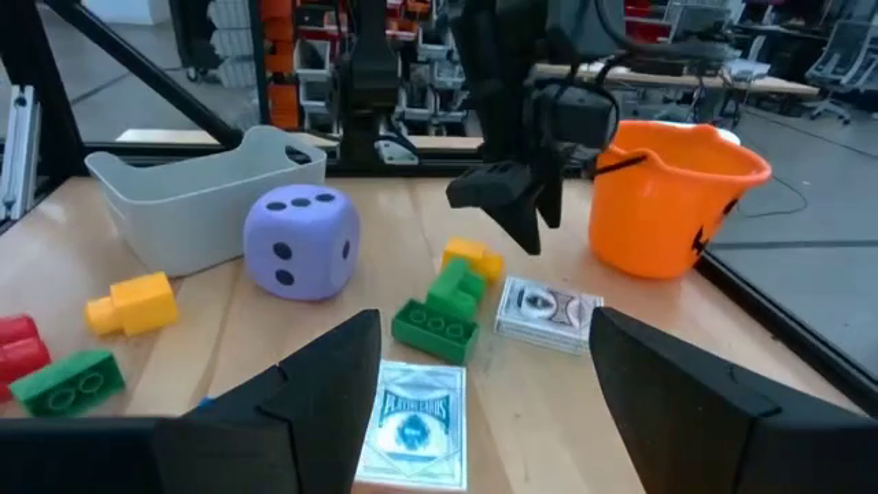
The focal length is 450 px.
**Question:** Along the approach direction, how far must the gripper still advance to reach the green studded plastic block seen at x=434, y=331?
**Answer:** Roughly 20.7 cm

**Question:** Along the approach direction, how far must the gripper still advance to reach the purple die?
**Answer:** Roughly 24.8 cm

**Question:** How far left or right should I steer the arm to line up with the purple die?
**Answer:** Left 12.2 cm

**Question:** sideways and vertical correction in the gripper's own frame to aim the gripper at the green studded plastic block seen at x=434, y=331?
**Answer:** Left 1.6 cm and down 12.6 cm

